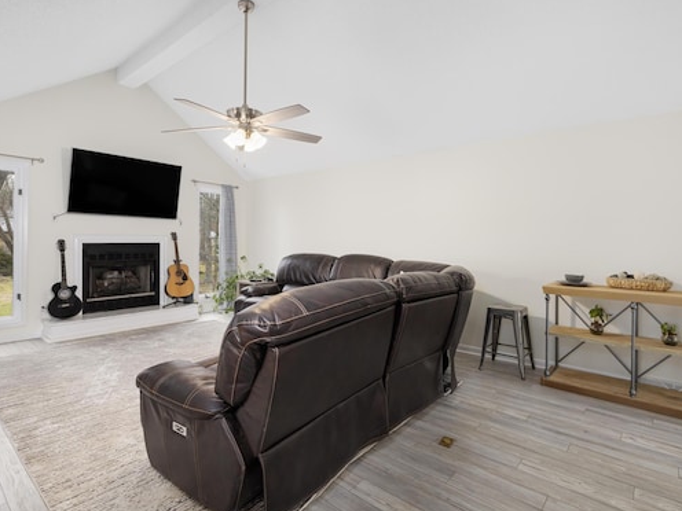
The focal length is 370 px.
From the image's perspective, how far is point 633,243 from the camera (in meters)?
3.43

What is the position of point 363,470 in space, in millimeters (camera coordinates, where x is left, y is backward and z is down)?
(-118, -2074, 1167)

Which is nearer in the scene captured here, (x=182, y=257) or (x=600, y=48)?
(x=600, y=48)

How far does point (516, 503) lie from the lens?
6.17ft

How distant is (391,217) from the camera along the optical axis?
5028mm

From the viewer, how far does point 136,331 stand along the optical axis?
16.2 feet

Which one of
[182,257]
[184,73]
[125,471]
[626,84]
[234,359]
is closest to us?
[234,359]

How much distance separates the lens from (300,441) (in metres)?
1.70

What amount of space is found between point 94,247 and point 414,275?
15.2 ft

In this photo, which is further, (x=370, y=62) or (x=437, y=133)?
(x=437, y=133)

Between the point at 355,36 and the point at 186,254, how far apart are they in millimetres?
4231

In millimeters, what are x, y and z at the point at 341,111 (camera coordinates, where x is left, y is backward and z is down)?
(0, -4444, -1755)

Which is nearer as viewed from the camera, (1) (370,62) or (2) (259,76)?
(1) (370,62)

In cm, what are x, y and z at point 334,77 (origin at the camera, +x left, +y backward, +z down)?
(7, -394, -194)

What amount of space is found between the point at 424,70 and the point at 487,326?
2.60 metres

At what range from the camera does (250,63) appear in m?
4.13

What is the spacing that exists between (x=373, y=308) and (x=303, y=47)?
10.1ft

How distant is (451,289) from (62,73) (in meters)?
4.74

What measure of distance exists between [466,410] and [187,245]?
4.83 m

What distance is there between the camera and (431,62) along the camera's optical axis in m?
3.44

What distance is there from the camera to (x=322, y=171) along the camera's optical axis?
5751 mm

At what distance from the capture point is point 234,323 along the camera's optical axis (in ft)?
4.85

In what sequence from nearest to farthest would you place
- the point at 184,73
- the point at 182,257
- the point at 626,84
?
1. the point at 626,84
2. the point at 184,73
3. the point at 182,257
